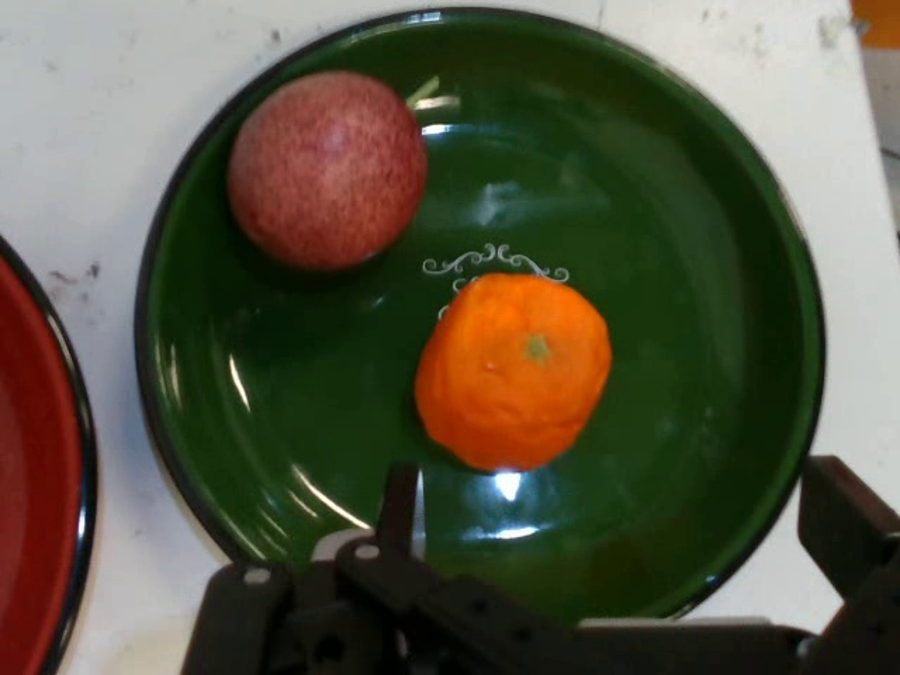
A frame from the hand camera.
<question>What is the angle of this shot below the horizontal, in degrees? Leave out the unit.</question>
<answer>72</answer>
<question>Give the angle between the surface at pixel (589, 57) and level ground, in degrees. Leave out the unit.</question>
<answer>52</answer>
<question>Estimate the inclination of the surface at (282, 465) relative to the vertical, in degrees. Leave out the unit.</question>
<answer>59</answer>
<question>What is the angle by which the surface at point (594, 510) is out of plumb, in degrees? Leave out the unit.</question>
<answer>78</answer>
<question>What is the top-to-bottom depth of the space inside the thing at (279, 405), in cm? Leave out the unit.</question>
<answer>2.9</answer>
